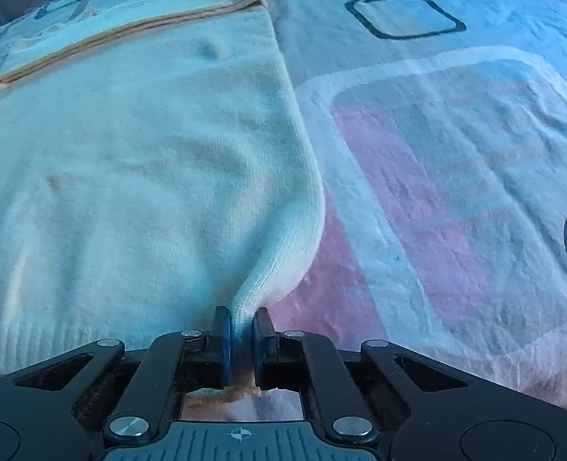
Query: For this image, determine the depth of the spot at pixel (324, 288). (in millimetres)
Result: Estimated at 180 mm.
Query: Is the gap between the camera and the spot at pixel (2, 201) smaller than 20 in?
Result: Yes
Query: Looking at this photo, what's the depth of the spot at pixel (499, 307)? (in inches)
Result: About 6.4 in.
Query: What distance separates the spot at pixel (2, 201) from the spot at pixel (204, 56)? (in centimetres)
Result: roughly 21.9 cm
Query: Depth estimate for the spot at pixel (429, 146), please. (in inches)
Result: Around 9.0 in.
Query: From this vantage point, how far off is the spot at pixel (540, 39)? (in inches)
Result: Depth: 11.7 in.
